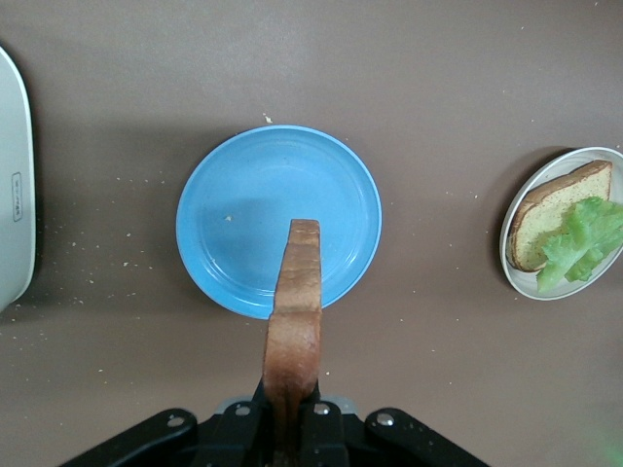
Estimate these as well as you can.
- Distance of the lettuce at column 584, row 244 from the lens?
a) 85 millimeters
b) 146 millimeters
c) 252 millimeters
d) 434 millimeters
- d
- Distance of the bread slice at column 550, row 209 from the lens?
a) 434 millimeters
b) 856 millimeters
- a
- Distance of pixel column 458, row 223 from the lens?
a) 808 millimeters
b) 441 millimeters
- b
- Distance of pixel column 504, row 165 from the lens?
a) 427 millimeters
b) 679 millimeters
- a
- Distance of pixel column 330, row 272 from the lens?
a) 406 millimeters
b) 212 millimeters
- a
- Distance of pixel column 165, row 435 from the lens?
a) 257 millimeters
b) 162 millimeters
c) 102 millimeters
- c
